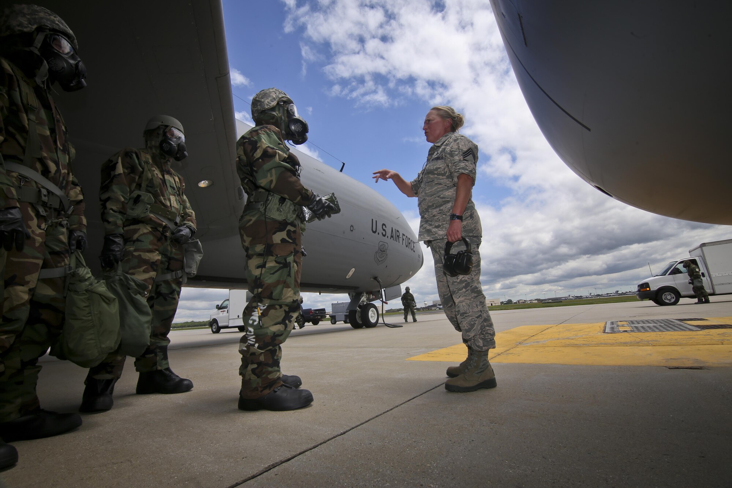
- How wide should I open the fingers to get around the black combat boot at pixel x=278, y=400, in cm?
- 11 cm
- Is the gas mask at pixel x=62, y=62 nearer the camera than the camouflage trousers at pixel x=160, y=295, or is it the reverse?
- the gas mask
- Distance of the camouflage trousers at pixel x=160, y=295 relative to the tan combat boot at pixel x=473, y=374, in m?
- 1.98 m
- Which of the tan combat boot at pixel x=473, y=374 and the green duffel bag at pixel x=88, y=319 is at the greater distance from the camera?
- the tan combat boot
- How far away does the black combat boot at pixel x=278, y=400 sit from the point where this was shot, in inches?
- 77 in
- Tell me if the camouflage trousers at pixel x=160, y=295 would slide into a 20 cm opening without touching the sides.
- nope
